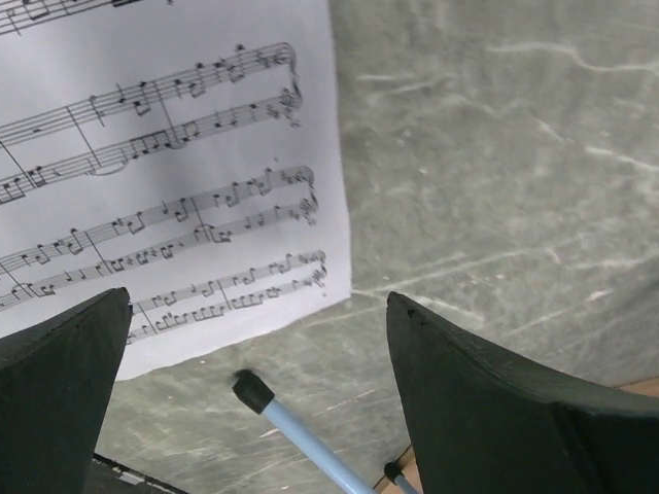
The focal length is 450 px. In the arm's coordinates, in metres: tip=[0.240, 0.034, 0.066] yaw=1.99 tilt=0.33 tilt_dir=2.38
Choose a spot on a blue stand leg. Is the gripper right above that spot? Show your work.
Blue stand leg: at (252, 391)
Where the gripper would land: (218, 195)
Offset right in the image ≈ 0.007 m
Offset up in the image ≈ -0.155 m
Image right, in the arm's axes = (cos(yaw), sin(yaw)) = (cos(1.99), sin(1.99)) = (-0.407, 0.913)
Image up, in the arm's axes = (-sin(yaw), cos(yaw)) = (-0.913, -0.407)
Move = offset right * image right + offset up * image up = 0.007 * (-0.407, 0.913) + (-0.155) * (-0.913, -0.407) = (0.139, 0.069) m
Target = tip + move = (0.240, 0.034) + (0.139, 0.069) = (0.379, 0.103) m
Length of the move = sqrt(0.139^2 + 0.069^2) = 0.155 m
Lined up (within 0.02 m)? 0.155 >= 0.02, so no
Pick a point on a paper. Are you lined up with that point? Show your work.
Paper: at (92, 139)
Where the gripper would land: (218, 195)
Offset right in the image ≈ -0.044 m
Offset up in the image ≈ 0.035 m
Image right, in the arm's axes = (cos(yaw), sin(yaw)) = (cos(1.99), sin(1.99)) = (-0.407, 0.913)
Image up, in the arm's axes = (-sin(yaw), cos(yaw)) = (-0.913, -0.407)
Move = offset right * image right + offset up * image up = -0.044 * (-0.407, 0.913) + 0.035 * (-0.913, -0.407) = (-0.014, -0.054) m
Target = tip + move = (0.240, 0.034) + (-0.014, -0.054) = (0.226, -0.020) m
Length of the move = sqrt((-0.014)^2 + (-0.054)^2) = 0.056 m
Lined up (within 0.02 m)? 0.056 >= 0.02, so no
